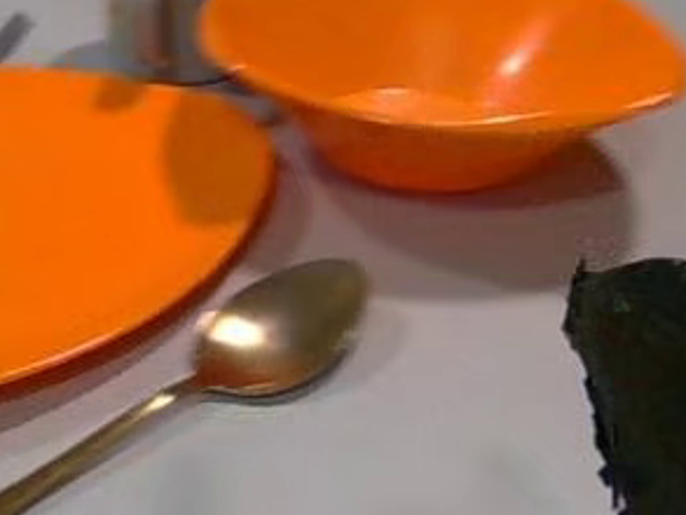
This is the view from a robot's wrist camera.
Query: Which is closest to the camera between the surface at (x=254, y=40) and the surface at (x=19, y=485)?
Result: surface at (x=19, y=485)
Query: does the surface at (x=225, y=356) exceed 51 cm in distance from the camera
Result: No.
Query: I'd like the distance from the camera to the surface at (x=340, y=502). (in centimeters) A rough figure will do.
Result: 26
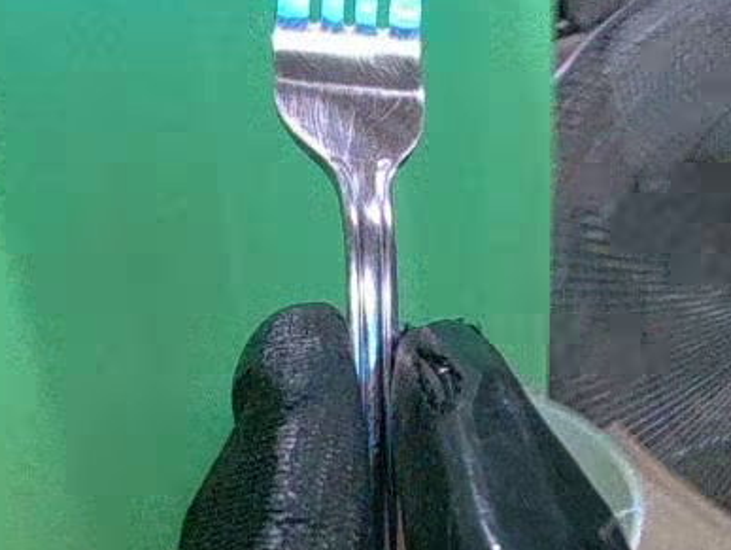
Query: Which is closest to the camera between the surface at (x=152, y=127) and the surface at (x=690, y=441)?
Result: surface at (x=152, y=127)
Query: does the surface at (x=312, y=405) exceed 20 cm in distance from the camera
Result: No.
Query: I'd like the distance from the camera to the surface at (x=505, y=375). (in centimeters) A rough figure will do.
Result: 8
